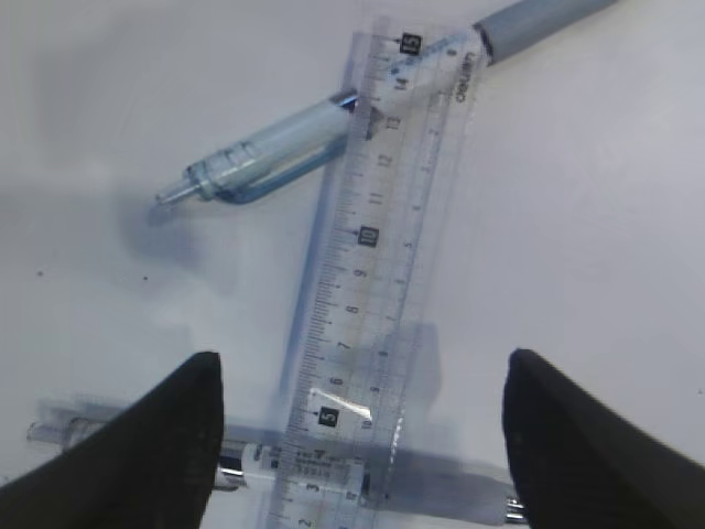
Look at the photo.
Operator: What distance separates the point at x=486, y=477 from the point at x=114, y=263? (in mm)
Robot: 122 mm
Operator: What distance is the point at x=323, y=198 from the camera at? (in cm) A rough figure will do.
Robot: 15 cm
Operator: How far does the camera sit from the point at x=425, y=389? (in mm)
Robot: 155 mm
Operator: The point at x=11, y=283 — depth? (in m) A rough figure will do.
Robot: 0.16 m
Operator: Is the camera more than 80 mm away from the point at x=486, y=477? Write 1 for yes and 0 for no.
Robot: 1
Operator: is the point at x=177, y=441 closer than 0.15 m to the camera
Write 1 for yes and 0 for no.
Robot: 1
